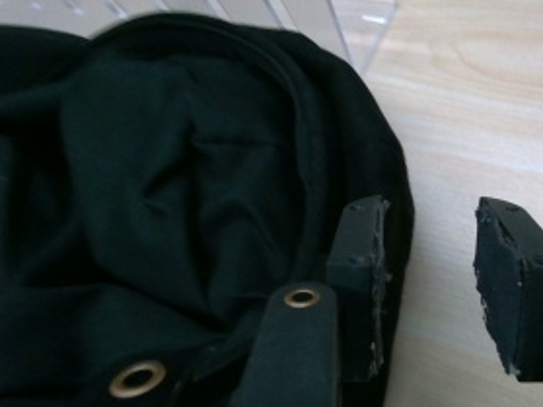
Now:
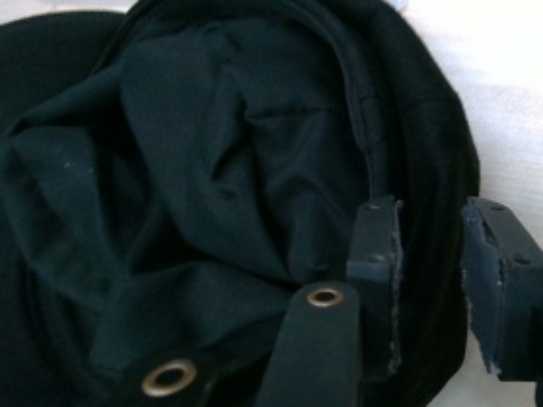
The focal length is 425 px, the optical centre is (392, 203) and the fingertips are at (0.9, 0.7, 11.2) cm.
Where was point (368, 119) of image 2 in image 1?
[315, 152]
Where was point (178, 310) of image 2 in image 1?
[68, 334]
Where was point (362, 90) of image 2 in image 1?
[312, 127]
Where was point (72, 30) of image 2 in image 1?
[24, 43]
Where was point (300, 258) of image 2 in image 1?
[223, 287]
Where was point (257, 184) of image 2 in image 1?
[191, 207]
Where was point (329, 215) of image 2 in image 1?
[261, 245]
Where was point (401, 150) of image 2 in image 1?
[342, 186]
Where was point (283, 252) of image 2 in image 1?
[204, 280]
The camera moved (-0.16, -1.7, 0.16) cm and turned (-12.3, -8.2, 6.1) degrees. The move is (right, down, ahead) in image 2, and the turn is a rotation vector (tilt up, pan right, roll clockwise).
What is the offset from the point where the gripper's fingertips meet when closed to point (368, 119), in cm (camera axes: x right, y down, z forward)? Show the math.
Same point in image 1: (315, 152)
Lens distortion: small
Without the rotation = (315, 152) rotated by (12.3, 8.2, -6.1) degrees = (364, 63)
Disparity in y = 63 - 119 = -56 px
Pixels from centre = 63 - 203 = -140 px
Depth = (focal length · move down - pixels from centre · move ahead) / disparity = (425 · (-1.7) - (-140) · 0.16) / (-56) = (-722.5 - (-22.4)) / (-56) = -700.1 / (-56) = 12.5 cm
Right of the camera = (x - centre x) · depth / focal length = (368 - 392) · 12.5 / 425 = -0.7 cm
Down from the camera = (y - centre y) · depth / focal length = (119 - 203) · 12.5 / 425 = -2.5 cm
Offset = (right, down, depth) - fingertips = (-0.7, -2.5, 12.5) - (0.9, 0.7, 11.2) = (-1.6, -3.2, 1.3) cm
Between the fingers? no
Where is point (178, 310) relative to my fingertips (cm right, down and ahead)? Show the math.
Same point in image 1: (68, 334)
Lens distortion: small
Without the rotation = (68, 334) rotated by (12.3, 8.2, -6.1) degrees = (176, 258)
Disparity in y = 258 - 310 = -52 px
Pixels from centre = 258 - 203 = 55 px
Depth = (focal length · move down - pixels from centre · move ahead) / disparity = (425 · (-1.7) - 55 · 0.16) / (-52) = (-722.5 - 8.8) / (-52) = -731.3 / (-52) = 14.1 cm
Right of the camera = (x - centre x) · depth / focal length = (178 - 392) · 14.1 / 425 = -7.1 cm
Down from the camera = (y - centre y) · depth / focal length = (310 - 203) · 14.1 / 425 = 3.5 cm
Offset = (right, down, depth) - fingertips = (-7.1, 3.5, 14.1) - (0.9, 0.7, 11.2) = (-8.0, 2.8, 2.9) cm
Between the fingers? no
